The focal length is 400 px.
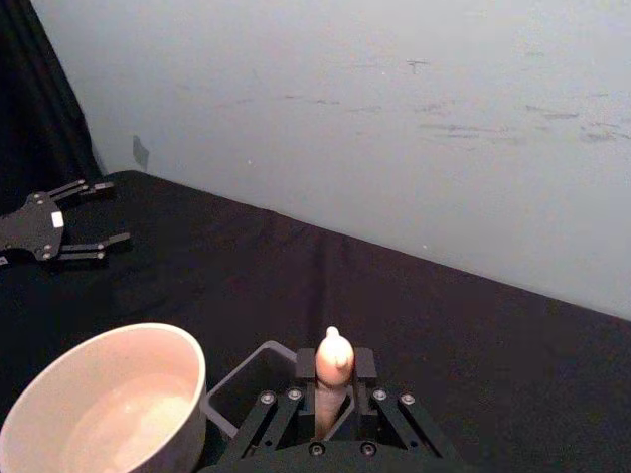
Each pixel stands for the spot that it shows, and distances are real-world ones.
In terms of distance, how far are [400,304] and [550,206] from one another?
0.170m

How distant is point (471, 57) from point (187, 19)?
389mm

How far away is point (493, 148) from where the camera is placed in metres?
0.367

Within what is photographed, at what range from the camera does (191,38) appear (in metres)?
0.547

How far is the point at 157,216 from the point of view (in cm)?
65.0

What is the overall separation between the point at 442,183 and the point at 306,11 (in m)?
0.232

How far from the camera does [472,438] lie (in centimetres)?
29.9

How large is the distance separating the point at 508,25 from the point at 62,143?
91.6 centimetres

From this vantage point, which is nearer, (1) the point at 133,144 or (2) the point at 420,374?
(2) the point at 420,374

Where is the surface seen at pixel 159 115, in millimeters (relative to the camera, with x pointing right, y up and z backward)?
(-274, 213, -692)

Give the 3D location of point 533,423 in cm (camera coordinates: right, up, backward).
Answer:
(16.7, -14.3, -30.0)

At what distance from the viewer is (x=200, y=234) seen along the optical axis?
0.582 meters

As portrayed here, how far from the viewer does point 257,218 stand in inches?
23.53

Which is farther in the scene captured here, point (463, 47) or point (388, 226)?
point (388, 226)

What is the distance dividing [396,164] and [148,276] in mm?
342

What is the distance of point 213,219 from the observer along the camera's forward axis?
61.4cm

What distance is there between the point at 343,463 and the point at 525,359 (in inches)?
12.13

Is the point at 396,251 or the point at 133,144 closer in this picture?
the point at 396,251

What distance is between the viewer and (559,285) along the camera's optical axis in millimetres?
391

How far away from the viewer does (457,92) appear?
36.2 centimetres

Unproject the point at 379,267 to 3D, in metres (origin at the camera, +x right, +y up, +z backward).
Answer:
(0.076, -0.036, -0.467)

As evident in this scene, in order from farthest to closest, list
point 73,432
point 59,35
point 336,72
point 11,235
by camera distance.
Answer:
point 59,35, point 336,72, point 11,235, point 73,432

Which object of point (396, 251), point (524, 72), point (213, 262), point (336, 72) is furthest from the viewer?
point (213, 262)
